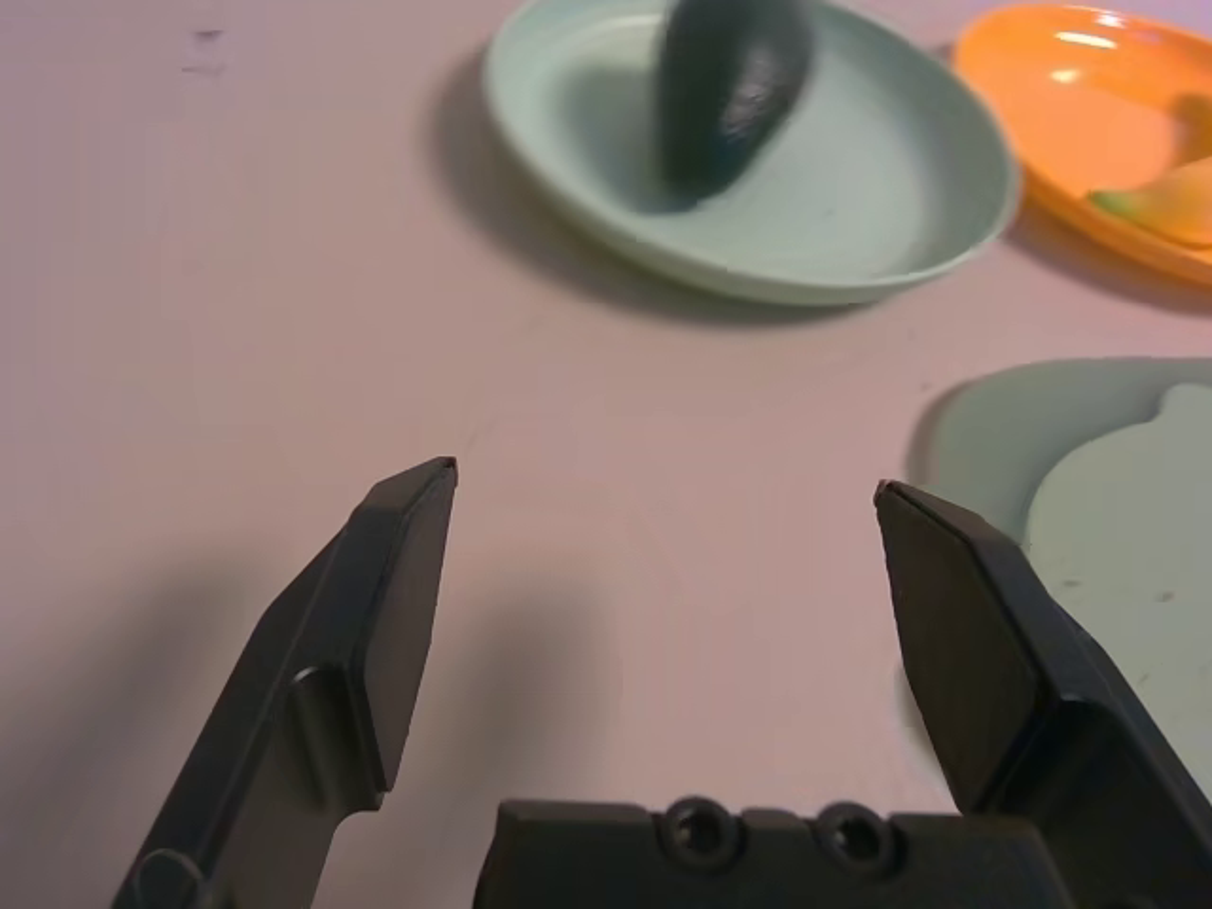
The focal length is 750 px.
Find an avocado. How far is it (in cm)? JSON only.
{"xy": [737, 91], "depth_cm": 24.8}
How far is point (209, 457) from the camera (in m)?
0.200
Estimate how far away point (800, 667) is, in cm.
18.5
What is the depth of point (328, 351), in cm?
22.5
